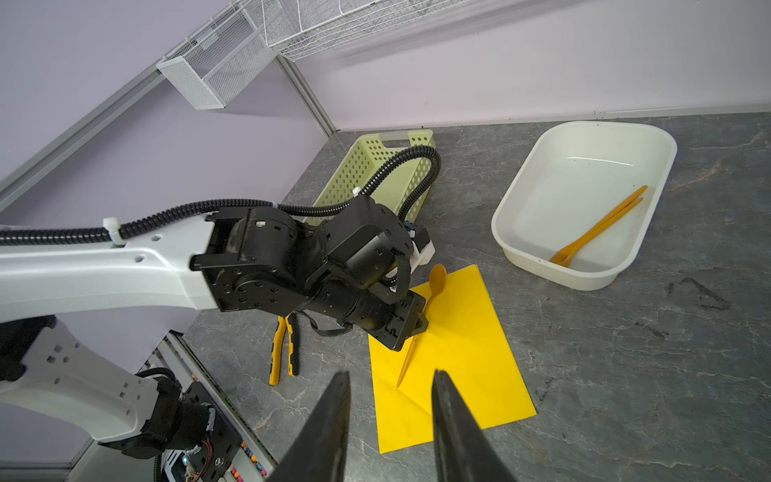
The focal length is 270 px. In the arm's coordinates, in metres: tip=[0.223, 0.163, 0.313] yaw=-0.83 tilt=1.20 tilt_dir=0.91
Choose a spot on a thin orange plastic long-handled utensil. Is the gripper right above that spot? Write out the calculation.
Thin orange plastic long-handled utensil: at (563, 253)
Where the gripper would land: (498, 445)
Offset right in the picture ≈ 0.144 m
Offset up in the picture ≈ 0.202 m
Picture right, in the arm's axes = (cos(yaw), sin(yaw)) = (cos(-0.83), sin(-0.83)) = (0.675, -0.738)
Picture up, in the arm's axes = (-sin(yaw), cos(yaw)) = (0.738, 0.675)
Move = offset right * picture right + offset up * picture up = 0.144 * (0.675, -0.738) + 0.202 * (0.738, 0.675) = (0.246, 0.030) m
Goal = tip + move = (0.223, 0.163) + (0.246, 0.030) = (0.469, 0.193) m
Length of the move = sqrt(0.246^2 + 0.030^2) = 0.248 m
Lined up (within 0.02 m)? 0.248 >= 0.02, so no
